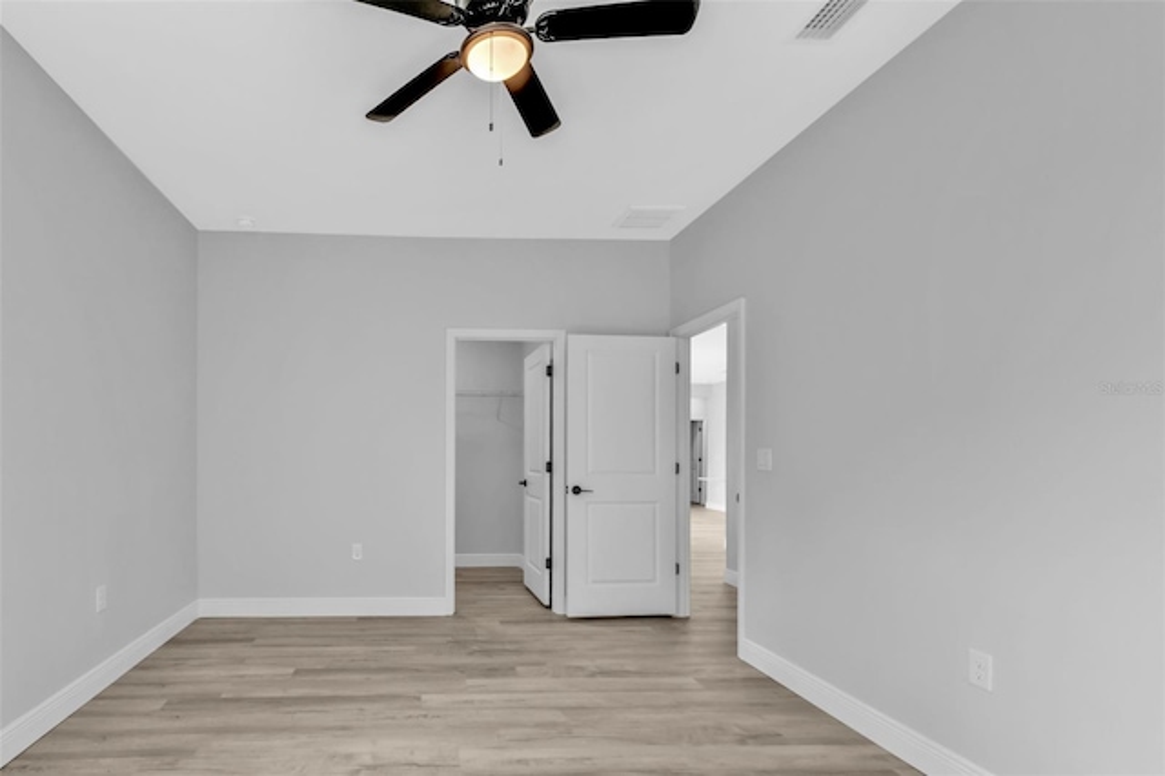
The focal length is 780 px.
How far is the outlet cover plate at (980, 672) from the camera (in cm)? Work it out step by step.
Edge pixels: (980, 650), (980, 688)
True size: about 12.6 cm
Apparent size = 688 - 650 = 38 px
Depth = focal length * true size / apparent size = 780 * 12.6 / 38 = 258.6 cm
